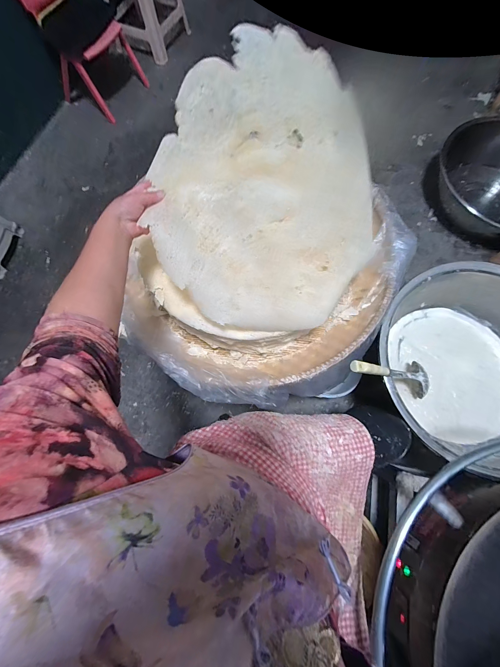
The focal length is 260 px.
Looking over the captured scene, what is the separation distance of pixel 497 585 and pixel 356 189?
2.392 feet

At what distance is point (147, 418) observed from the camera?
1028 millimetres

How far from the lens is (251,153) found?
1.640 feet

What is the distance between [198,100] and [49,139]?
54.72 inches

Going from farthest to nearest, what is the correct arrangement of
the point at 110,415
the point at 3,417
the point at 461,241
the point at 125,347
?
the point at 461,241, the point at 125,347, the point at 110,415, the point at 3,417

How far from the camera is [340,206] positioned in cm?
54.8

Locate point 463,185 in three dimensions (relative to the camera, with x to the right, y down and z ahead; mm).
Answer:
(1101, -765, 1351)

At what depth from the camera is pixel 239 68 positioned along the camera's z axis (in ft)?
1.513

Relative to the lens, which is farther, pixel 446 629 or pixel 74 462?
pixel 446 629

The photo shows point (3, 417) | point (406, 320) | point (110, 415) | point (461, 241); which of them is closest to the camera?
point (3, 417)

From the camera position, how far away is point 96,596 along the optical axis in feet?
0.429

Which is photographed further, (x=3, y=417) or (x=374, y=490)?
(x=374, y=490)

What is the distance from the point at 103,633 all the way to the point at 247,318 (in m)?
0.430

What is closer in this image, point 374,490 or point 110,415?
point 110,415

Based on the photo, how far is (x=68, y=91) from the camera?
4.377 ft

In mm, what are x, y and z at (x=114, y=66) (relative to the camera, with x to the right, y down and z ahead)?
(-720, -1418, 1390)

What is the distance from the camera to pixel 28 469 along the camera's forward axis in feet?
0.492

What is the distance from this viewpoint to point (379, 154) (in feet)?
4.451

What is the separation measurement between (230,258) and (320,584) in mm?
457

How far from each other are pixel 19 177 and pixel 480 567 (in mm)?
2085

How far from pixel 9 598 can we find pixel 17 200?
1760 millimetres

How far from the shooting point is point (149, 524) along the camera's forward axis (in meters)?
0.153

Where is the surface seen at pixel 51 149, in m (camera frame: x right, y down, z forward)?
(-1.003, -0.926, 1.320)
